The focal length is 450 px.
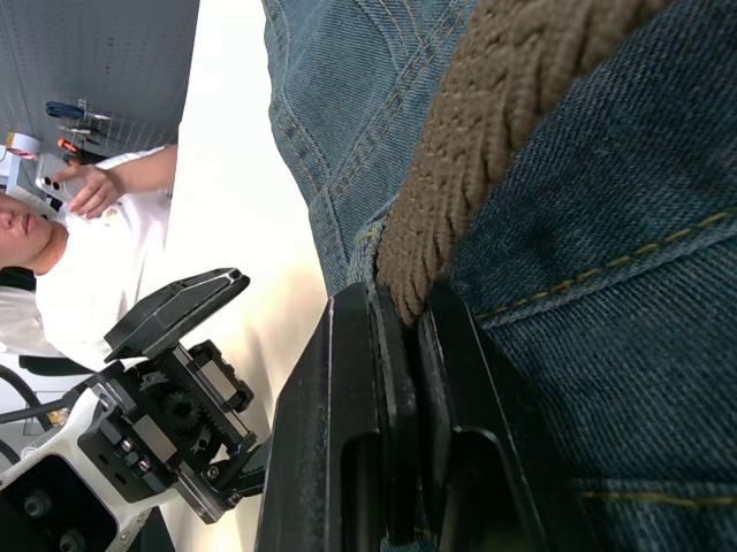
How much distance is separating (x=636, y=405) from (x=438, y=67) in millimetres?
102

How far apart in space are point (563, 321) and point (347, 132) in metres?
0.115

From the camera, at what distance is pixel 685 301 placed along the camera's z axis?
72 mm

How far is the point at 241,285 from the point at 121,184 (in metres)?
0.902

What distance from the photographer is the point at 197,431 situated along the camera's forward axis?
0.190 m

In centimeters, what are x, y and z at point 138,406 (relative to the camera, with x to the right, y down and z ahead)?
(-8.8, 5.3, 17.6)

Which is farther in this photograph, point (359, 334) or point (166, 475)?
point (166, 475)

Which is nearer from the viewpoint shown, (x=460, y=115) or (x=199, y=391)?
(x=460, y=115)

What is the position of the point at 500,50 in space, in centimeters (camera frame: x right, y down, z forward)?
(1.9, -3.0, 6.1)

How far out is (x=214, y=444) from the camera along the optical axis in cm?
19.4

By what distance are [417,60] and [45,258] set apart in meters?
1.021

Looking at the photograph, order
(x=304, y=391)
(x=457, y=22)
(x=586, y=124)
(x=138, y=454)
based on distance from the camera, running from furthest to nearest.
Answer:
(x=138, y=454) > (x=457, y=22) > (x=586, y=124) > (x=304, y=391)

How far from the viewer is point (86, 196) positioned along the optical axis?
34.49 inches

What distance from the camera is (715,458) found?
6.4 cm

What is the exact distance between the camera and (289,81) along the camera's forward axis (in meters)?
0.217

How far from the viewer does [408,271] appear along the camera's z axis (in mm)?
80

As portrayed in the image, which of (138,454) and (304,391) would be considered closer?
(304,391)

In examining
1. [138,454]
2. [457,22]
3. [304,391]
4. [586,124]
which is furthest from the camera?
[138,454]

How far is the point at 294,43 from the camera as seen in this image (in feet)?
0.729

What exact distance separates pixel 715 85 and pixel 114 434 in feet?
0.659

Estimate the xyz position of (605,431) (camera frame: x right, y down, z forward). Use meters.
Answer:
(0.042, 0.028, 0.077)

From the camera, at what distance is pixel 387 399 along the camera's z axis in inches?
2.42

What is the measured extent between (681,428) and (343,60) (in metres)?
0.164
